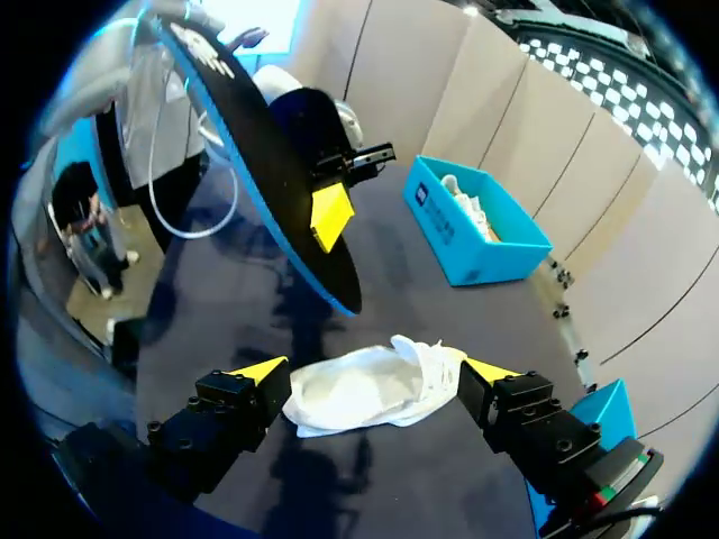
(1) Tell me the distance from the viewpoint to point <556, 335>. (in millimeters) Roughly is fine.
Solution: 503mm.
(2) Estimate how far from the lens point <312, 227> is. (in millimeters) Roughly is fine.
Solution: 123mm.
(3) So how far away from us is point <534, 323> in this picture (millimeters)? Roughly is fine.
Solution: 506mm.
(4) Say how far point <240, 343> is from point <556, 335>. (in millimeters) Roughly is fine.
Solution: 741mm.
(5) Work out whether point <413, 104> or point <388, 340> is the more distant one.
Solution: Point <413, 104>.
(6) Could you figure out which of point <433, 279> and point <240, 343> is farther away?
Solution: Point <433, 279>.
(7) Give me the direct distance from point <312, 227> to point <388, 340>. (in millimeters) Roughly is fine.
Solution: 309mm.
